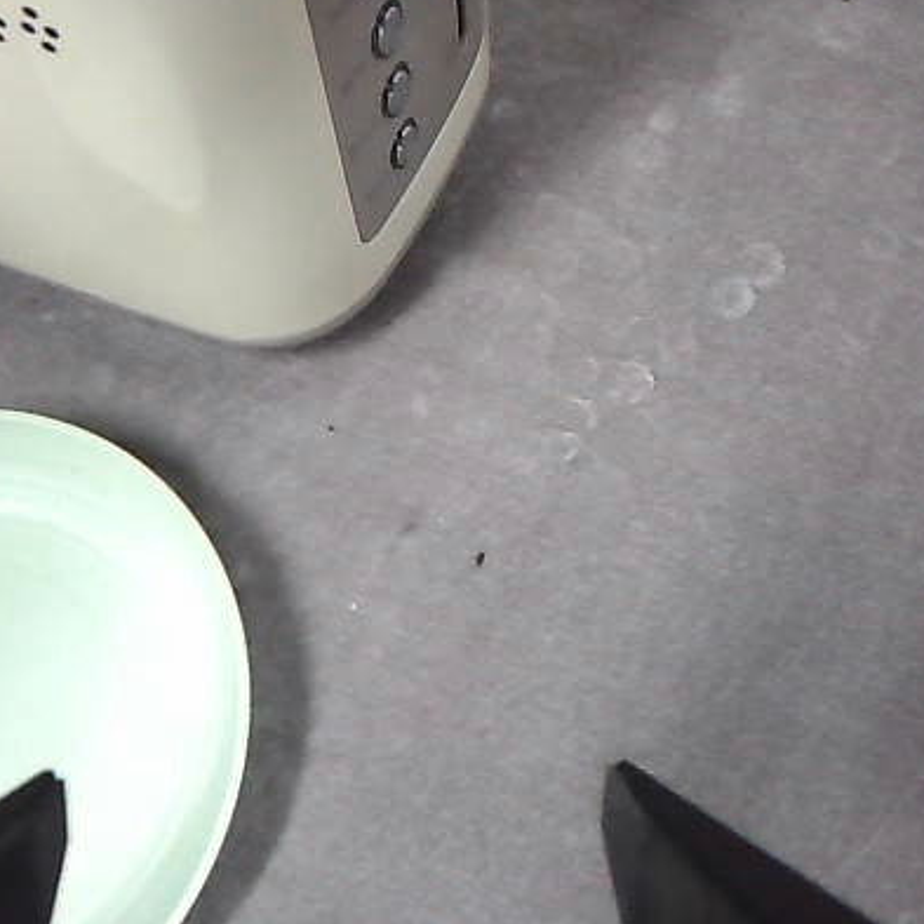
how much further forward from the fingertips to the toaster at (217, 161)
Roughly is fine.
17 centimeters

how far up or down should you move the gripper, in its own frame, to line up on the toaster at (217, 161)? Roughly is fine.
7 centimeters up

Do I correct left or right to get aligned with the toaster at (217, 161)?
Left

